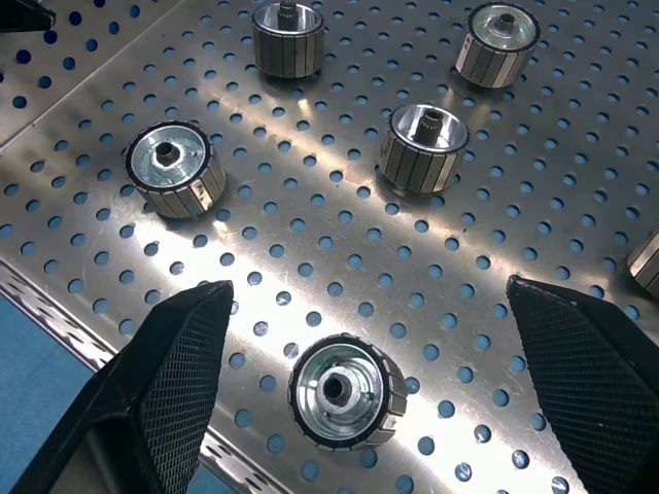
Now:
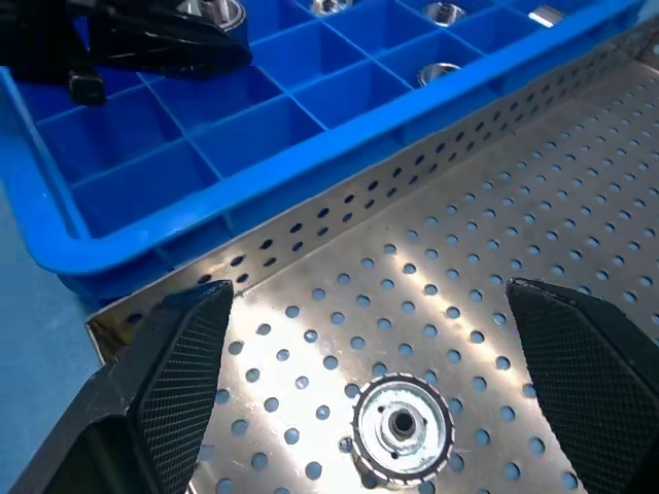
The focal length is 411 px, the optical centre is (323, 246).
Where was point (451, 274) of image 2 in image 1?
[229, 57]
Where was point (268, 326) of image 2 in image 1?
[62, 141]
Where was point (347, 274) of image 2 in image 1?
[130, 80]
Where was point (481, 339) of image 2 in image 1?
[260, 100]
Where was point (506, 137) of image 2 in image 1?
out of view
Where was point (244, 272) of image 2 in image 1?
[13, 91]
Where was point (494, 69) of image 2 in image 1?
out of view
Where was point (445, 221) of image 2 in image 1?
[217, 15]
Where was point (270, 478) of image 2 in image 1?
[88, 248]
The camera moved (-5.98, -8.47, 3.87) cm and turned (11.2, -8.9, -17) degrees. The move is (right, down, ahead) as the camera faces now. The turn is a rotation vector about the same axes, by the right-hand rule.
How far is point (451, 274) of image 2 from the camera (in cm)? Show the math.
Same point in image 1: (229, 57)
Lens distortion: small
Corrected for the turn = (229, 57) rotated by (-11.2, 8.9, 17) degrees = (341, 140)
Disparity in y = 140 - 274 = -134 px
Pixels from centre = 140 - 246 = -106 px
Depth = (focal length * move down - pixels from centre * move ahead) / disparity = (411 * (-8.47) - (-106) * 3.87) / (-134) = (-3481.17 - (-410.22)) / (-134) = -3070.95 / (-134) = 22.9 cm
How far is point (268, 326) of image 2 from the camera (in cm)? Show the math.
Same point in image 1: (62, 141)
Lens distortion: small
Corrected for the turn = (62, 141) rotated by (-11.2, 8.9, 17) degrees = (177, 173)
Disparity in y = 173 - 326 = -153 px
Pixels from centre = 173 - 246 = -73 px
Depth = (focal length * move down - pixels from centre * move ahead) / disparity = (411 * (-8.47) - (-73) * 3.87) / (-153) = (-3481.17 - (-282.51)) / (-153) = -3198.66 / (-153) = 20.9 cm
